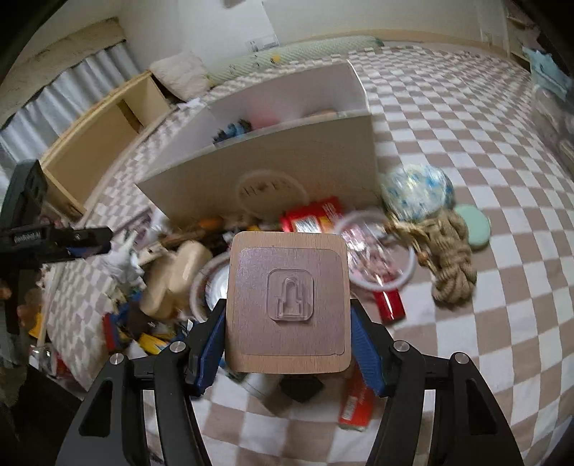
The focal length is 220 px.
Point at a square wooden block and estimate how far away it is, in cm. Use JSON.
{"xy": [287, 317], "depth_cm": 9.9}
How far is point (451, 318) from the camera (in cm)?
14.4
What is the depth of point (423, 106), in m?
0.325
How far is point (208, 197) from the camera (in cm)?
25.7
